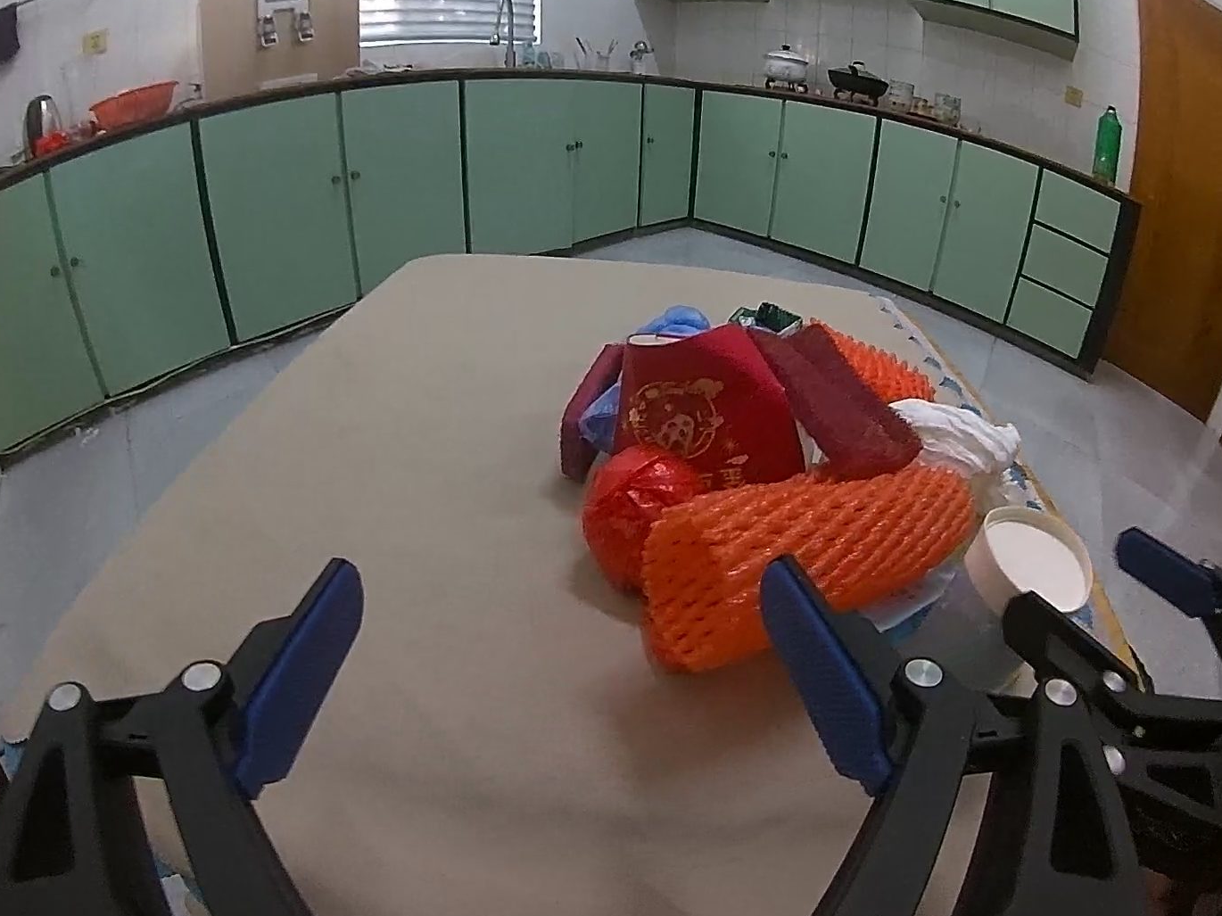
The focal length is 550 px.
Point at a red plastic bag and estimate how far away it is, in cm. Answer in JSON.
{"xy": [642, 480], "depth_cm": 20.2}
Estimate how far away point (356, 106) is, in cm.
134.6
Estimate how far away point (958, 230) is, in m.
1.661
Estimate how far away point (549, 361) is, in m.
0.380
